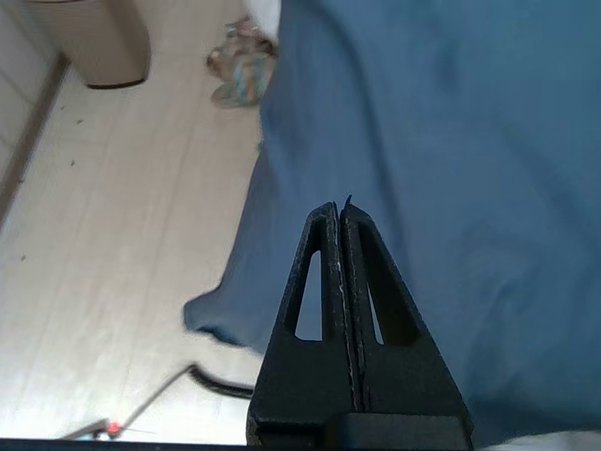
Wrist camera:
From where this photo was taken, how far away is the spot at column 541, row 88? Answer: 34.7 centimeters.
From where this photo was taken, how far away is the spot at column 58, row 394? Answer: 91.8 centimeters.
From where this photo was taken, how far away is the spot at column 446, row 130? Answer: 34.0 centimeters.
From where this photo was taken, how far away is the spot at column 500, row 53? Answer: 35.7 centimeters.
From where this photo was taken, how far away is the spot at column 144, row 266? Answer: 100.9 centimeters.
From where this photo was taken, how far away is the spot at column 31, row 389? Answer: 91.9 centimeters.
